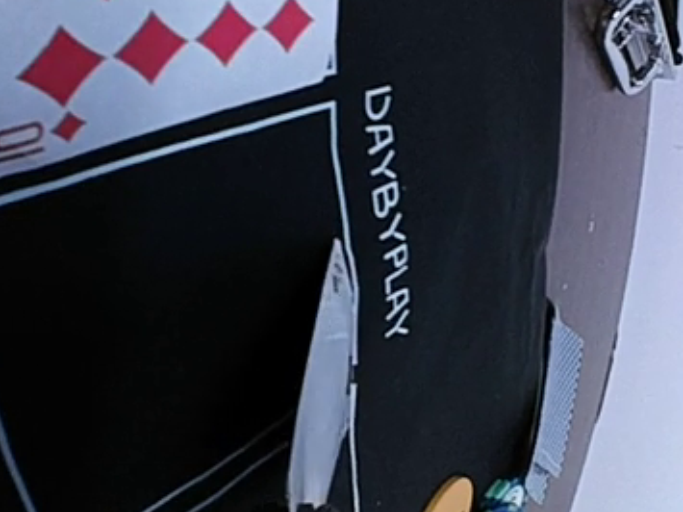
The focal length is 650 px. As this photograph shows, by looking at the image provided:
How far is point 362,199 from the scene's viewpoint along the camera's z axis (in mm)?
165

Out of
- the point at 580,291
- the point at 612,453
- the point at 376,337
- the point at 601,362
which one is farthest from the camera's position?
the point at 612,453

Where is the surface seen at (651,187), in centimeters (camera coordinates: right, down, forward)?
(27.6, -5.4, 53.6)

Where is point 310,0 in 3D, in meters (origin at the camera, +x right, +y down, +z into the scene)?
(-0.006, -0.053, 0.130)

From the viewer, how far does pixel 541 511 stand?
0.432 meters

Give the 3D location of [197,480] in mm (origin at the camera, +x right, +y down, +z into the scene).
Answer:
(-30, 49, 134)

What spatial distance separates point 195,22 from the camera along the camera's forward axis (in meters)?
0.107

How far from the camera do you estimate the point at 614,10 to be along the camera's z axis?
322mm

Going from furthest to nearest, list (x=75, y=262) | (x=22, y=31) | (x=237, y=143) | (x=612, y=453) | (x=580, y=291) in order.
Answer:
(x=612, y=453) → (x=580, y=291) → (x=237, y=143) → (x=75, y=262) → (x=22, y=31)

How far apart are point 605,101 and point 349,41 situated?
0.926 feet

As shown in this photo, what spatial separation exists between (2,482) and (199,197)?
0.063m

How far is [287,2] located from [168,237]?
5.3 centimetres

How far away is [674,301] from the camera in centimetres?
51.9

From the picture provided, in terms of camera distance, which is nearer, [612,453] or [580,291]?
[580,291]

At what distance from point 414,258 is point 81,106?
0.116m

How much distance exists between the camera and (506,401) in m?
0.283

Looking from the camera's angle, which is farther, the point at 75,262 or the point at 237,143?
the point at 237,143

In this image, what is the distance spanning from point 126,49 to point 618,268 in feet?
1.535

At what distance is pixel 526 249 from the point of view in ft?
0.858

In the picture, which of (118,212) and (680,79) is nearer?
(118,212)

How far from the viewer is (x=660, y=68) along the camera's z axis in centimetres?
39.7

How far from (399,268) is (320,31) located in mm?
72

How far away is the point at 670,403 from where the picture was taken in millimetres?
512
